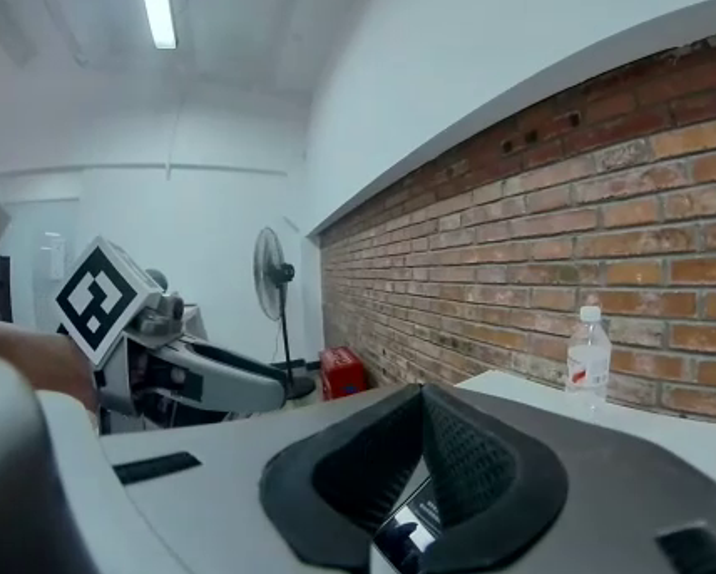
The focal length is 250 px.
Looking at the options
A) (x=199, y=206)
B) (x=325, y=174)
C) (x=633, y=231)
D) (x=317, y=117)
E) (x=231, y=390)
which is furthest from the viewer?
(x=199, y=206)

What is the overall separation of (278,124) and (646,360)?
133.70 inches

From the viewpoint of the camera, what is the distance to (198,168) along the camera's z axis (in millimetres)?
2372

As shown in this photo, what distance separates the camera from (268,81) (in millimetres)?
2351

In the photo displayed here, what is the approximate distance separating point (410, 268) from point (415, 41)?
35.57 inches

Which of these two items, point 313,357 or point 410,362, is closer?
point 410,362

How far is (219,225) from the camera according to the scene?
8.192ft

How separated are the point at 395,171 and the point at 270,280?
5.207ft

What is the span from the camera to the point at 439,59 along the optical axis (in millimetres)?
556

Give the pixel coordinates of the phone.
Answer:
[407, 519]

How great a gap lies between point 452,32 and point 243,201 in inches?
99.86

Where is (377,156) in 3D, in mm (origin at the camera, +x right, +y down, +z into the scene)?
(63, -544, 978)

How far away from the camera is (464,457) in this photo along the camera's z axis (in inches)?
2.98

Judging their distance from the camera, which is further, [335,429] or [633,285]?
[633,285]

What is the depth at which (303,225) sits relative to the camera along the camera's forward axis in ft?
8.917

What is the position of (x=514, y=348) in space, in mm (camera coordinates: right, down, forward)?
(403, 175, 579)

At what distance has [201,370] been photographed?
0.172 metres

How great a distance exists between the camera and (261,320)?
8.815 ft
